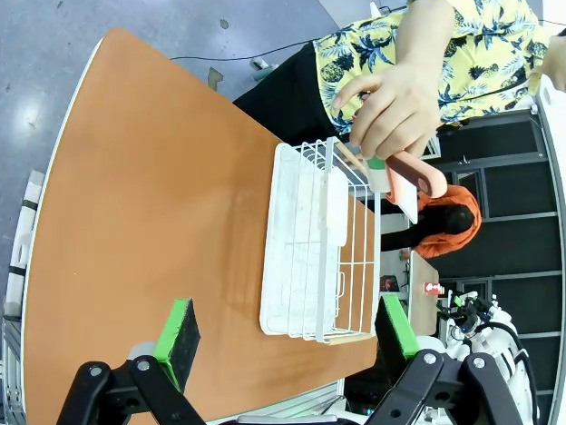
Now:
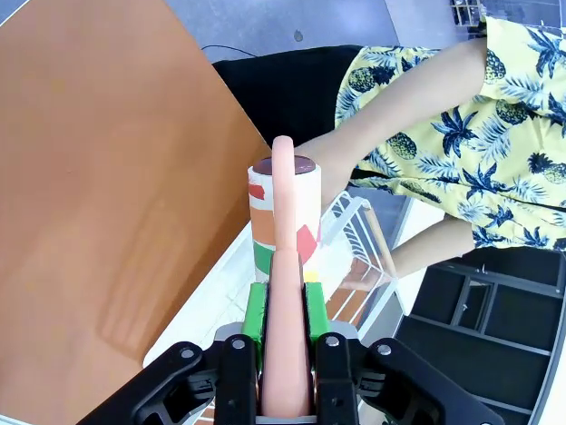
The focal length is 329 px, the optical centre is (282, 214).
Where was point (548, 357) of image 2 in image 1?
[556, 216]
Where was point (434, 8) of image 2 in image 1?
out of view
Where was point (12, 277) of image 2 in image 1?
[159, 307]
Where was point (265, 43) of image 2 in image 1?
[200, 43]
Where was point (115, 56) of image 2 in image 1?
[159, 116]
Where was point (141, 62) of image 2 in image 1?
[177, 113]
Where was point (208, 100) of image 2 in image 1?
[227, 120]
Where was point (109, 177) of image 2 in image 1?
[193, 204]
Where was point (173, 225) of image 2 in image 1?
[242, 219]
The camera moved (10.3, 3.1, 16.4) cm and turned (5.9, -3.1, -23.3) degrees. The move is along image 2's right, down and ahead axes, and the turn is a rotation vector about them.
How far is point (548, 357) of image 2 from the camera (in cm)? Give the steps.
In image 1: (556, 216)
Lens distortion: too large to triangulate
Estimated depth ~ 316.2 cm
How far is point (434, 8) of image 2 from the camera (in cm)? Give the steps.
In image 1: out of view, so can't triangulate
Estimated depth ~ 361.1 cm
